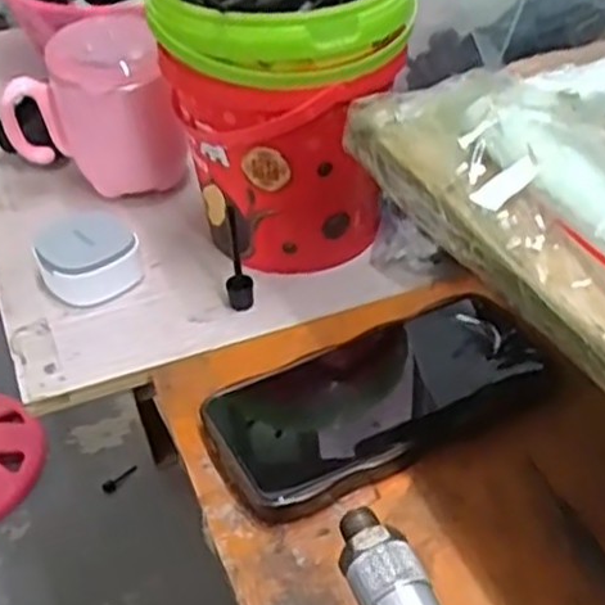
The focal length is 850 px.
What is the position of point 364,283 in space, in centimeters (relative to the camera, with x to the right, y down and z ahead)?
(3.6, -1.1, 49.4)

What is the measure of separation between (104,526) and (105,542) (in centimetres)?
3.3

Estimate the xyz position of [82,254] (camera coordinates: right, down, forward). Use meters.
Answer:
(-0.120, -0.026, 0.477)

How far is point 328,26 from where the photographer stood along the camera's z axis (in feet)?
1.32

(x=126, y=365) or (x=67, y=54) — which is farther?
(x=67, y=54)

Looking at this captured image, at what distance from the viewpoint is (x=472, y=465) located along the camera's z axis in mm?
384

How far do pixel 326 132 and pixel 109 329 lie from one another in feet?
0.52

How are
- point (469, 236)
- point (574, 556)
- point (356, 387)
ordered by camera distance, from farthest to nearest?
point (356, 387) > point (574, 556) > point (469, 236)

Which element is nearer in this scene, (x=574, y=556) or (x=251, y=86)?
(x=574, y=556)

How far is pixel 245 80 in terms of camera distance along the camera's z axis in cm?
42.3

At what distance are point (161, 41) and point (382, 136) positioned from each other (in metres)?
0.15

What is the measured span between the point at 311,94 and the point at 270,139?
0.03 metres

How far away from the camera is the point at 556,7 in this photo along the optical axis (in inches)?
17.44

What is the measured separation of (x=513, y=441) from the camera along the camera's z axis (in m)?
0.39

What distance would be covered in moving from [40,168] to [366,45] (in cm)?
26.8

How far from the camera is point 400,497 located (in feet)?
1.22

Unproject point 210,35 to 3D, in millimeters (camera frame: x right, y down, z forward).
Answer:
(-44, -127, 421)

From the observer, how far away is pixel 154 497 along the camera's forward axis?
123.4cm

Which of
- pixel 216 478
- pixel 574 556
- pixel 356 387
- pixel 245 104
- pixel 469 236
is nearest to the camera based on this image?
pixel 469 236

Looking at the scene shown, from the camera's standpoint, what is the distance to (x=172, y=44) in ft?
1.44

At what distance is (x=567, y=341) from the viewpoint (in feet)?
0.86

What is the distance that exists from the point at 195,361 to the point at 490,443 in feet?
0.53

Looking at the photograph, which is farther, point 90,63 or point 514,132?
point 90,63
